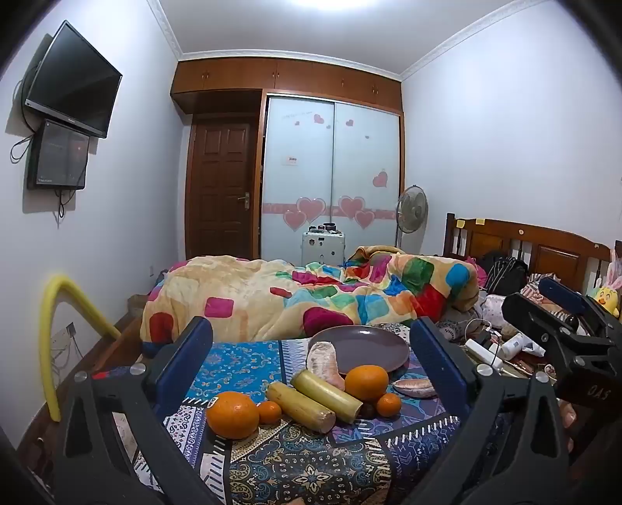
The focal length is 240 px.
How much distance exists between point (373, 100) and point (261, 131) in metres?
1.27

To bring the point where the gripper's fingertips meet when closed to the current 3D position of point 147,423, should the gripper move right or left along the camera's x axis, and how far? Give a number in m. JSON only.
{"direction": "left", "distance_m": 0.043}

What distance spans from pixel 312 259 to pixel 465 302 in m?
1.36

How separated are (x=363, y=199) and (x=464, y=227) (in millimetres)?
1105

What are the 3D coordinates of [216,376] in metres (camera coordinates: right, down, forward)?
(-0.164, 0.217, 0.348)

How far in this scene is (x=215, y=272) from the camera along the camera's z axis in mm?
867

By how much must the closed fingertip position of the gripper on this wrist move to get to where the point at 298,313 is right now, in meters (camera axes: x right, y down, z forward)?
(-0.037, 0.148, 0.544)

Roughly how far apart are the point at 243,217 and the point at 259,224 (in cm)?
63.1

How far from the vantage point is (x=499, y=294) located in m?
0.91

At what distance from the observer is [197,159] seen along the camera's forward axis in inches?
99.67

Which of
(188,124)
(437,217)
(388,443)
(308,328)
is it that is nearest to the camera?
(388,443)

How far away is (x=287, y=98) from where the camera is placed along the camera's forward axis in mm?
2079

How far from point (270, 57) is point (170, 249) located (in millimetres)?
2403

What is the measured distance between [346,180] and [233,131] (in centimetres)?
152.7

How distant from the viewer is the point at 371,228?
2.44m

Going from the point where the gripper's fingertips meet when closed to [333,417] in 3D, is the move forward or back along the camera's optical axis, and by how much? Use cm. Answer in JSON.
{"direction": "forward", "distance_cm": 11.9}

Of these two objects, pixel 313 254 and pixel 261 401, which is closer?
pixel 261 401

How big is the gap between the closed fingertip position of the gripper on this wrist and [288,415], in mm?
230

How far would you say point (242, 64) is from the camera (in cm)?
185.7

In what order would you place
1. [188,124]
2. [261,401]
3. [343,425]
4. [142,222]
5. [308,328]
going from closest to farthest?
[343,425]
[261,401]
[308,328]
[142,222]
[188,124]

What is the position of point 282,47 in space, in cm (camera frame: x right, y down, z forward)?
(-29.7, -209.9, 179.3)

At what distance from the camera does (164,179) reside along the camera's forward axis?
2097mm

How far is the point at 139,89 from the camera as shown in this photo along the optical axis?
3.867ft

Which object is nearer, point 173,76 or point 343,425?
point 343,425

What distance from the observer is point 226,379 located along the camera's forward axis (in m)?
0.34

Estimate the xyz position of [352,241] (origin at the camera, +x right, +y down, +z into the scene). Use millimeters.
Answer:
(413, -88, 2421)

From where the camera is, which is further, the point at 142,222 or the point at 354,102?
the point at 354,102
